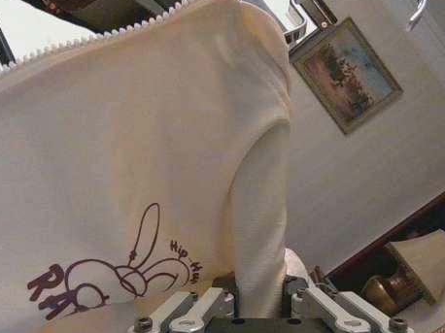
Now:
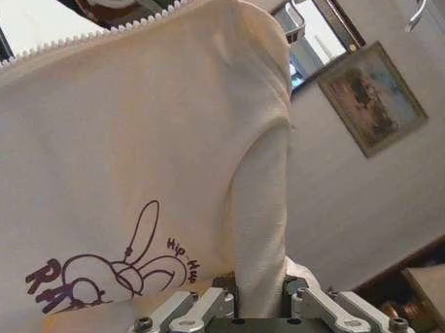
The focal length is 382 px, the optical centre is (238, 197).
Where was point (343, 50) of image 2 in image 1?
[315, 28]
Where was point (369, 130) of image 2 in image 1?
[346, 107]
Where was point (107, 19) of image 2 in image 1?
[70, 10]
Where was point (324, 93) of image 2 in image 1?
[298, 73]
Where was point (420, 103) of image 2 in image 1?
[394, 77]
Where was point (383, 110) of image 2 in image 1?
[358, 86]
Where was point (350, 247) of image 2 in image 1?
[334, 224]
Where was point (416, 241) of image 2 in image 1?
[397, 214]
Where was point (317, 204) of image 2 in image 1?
[299, 184]
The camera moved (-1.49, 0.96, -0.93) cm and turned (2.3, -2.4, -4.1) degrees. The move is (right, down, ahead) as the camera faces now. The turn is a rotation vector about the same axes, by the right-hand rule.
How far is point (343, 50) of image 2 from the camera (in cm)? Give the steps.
Same point in image 1: (315, 28)
Lens distortion: small
With the camera's turn undone = (315, 28) rotated by (-2.3, 2.4, 4.1) degrees = (342, 51)
Disparity in x = 342 - 343 = -1 px, too small to triangulate
Estimated depth ≈ 331.9 cm
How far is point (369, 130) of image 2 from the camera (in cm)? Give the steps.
Same point in image 1: (346, 107)
Lens distortion: small
With the camera's turn undone = (346, 107) rotated by (-2.3, 2.4, 4.1) degrees = (368, 130)
Disparity in x = 368 - 369 = -1 px, too small to triangulate
Estimated depth ≈ 341.6 cm
